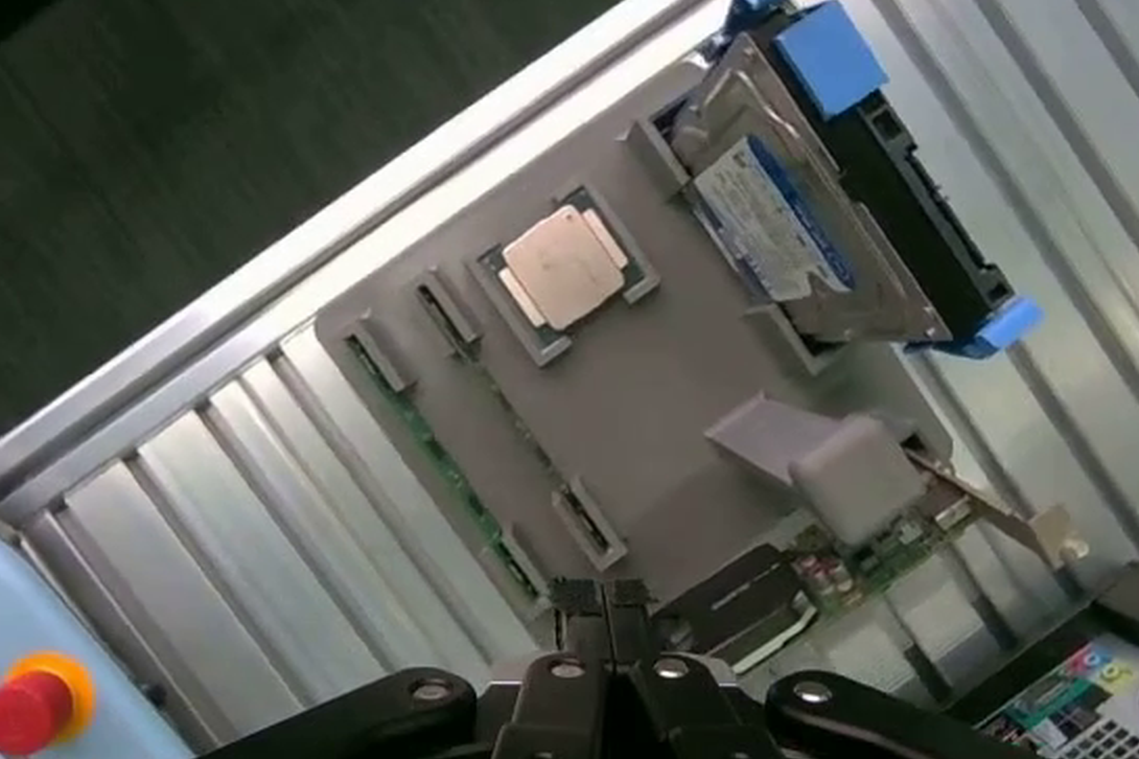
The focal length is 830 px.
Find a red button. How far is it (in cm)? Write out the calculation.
Pixel: (28, 711)
Opposite edges: (11, 679), (44, 747)
Size in the image = sqrt((44 - 11)**2 + (747 - 679)**2) = 76 px
True size ~ 2.8 cm
Depth = focal length * true size / size in the image = 830 * 2.8 / 76 = 30.6 cm
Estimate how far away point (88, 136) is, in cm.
118.0
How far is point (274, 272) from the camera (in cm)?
36.7
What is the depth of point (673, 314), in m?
0.367
